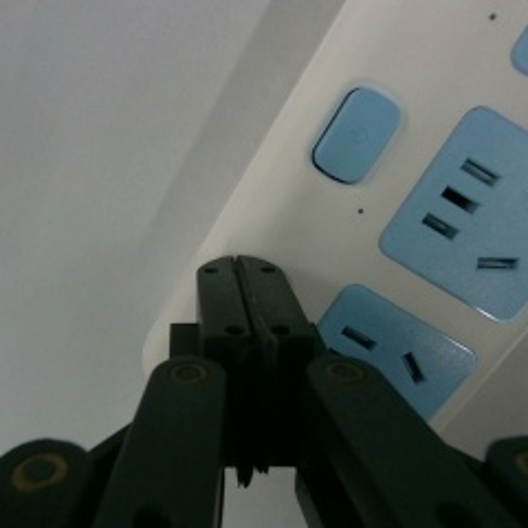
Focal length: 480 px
The length of the blue button near 353,133 is about 0.7 inches.
The span of the blue button near 353,133 from edge to edge is 0.5 inches.
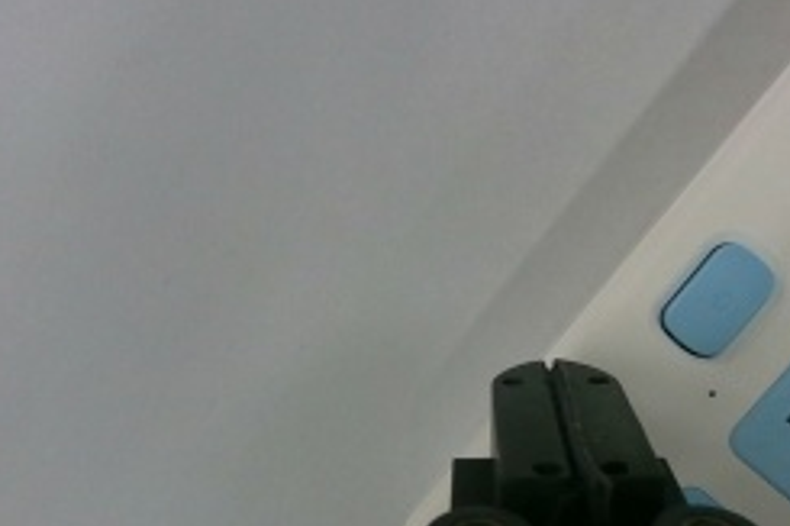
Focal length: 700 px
The length of the blue switch near 720,295 is about 0.7 inches.
The span of the blue switch near 720,295 from edge to edge is 0.5 inches.
